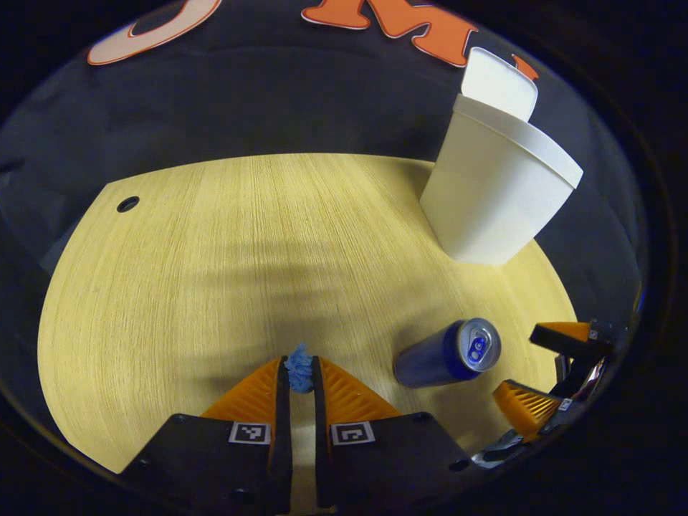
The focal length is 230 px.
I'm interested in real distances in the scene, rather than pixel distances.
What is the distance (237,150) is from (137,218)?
0.749 feet

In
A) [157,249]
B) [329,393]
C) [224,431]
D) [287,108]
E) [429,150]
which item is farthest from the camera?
[429,150]

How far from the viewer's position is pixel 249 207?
0.960 ft

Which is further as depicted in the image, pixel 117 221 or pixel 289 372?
pixel 117 221

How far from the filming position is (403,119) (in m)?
0.33

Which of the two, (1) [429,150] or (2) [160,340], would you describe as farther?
(1) [429,150]

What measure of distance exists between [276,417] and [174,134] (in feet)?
1.50

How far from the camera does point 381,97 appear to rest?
11.38 inches

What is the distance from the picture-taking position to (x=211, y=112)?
258 mm

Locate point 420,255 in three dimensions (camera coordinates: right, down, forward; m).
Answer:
(0.106, -0.004, 0.307)

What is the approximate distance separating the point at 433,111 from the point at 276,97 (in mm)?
272

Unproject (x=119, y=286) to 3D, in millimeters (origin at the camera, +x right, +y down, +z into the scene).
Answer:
(-271, 39, 178)

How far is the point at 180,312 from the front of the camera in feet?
0.61

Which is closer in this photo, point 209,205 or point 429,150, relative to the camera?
point 209,205

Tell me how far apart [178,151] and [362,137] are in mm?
344

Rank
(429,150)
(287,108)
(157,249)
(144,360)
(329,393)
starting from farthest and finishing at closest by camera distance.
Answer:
1. (429,150)
2. (287,108)
3. (157,249)
4. (144,360)
5. (329,393)

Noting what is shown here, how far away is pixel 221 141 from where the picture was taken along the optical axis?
0.32 m

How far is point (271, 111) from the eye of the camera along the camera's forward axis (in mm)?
297

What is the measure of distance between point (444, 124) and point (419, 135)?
0.204 feet

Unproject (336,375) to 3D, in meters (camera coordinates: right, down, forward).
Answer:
(-0.001, 0.072, 0.110)

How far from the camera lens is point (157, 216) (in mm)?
252

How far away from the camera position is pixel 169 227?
24.6cm

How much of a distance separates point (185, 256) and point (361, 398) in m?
0.25
